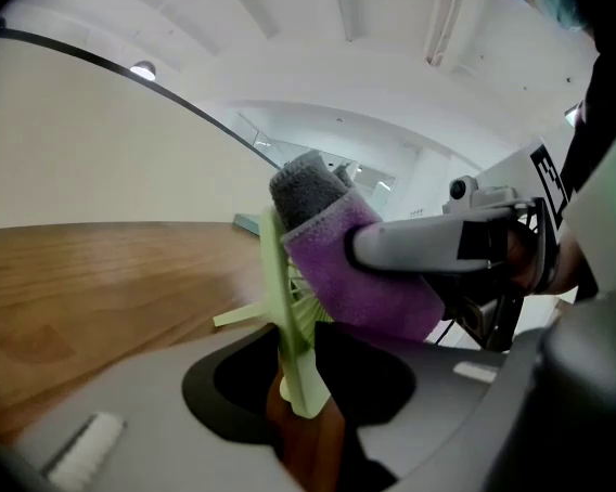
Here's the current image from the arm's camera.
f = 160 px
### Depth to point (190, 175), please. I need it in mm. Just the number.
311

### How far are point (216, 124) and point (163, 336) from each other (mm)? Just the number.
450

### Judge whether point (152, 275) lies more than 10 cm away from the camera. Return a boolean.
True

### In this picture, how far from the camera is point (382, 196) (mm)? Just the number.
3557

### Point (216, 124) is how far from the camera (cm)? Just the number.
31

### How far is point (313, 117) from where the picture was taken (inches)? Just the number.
116

